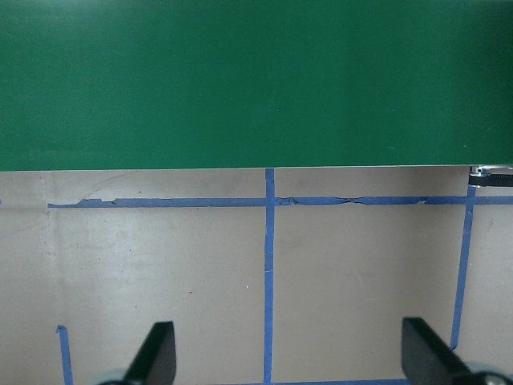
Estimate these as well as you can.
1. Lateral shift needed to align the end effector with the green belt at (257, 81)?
left: 1.3 cm
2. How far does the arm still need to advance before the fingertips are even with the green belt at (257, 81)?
18.5 cm
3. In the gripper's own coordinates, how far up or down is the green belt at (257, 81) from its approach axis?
up: 14.1 cm
